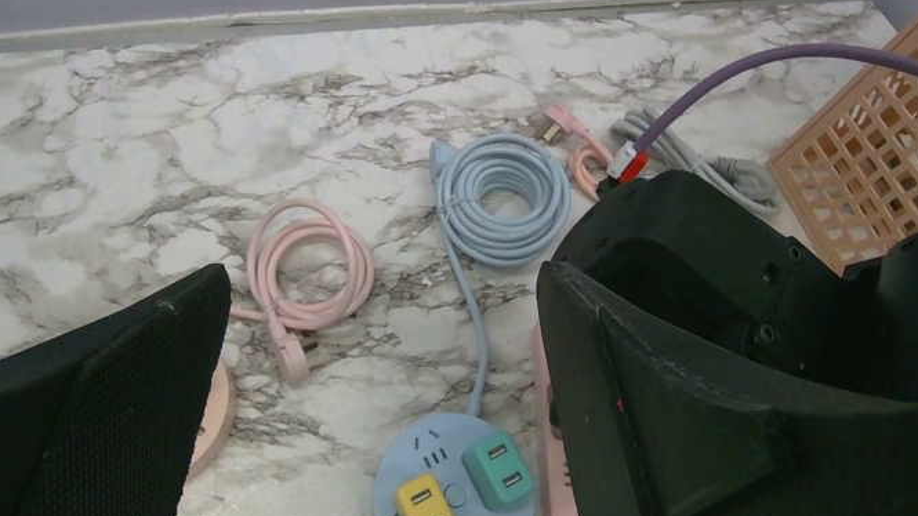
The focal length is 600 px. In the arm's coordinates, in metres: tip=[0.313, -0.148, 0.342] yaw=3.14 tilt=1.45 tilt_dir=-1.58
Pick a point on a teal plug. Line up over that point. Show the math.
Teal plug: pixel (494, 462)
Where the gripper would land: (358, 474)
Offset right in the picture: about 0.083 m
Offset up in the picture: about -0.004 m
Picture right, in the arm's axes = (cos(yaw), sin(yaw)) = (cos(3.14), sin(3.14)) = (-1.000, 0.002)
Picture up, in the arm's axes = (-sin(yaw), cos(yaw)) = (-0.002, -1.000)
Move = offset right * picture right + offset up * picture up = 0.083 * (-1.000, 0.002) + (-0.004) * (-0.002, -1.000) = (-0.083, 0.004) m
New position = tip + move = (0.313, -0.148) + (-0.083, 0.004) = (0.230, -0.144) m
Distance to move = sqrt((-0.083)^2 + 0.004^2) = 0.083 m
Lined up to begin with (within 0.02 m)? 0.083 >= 0.02, so no
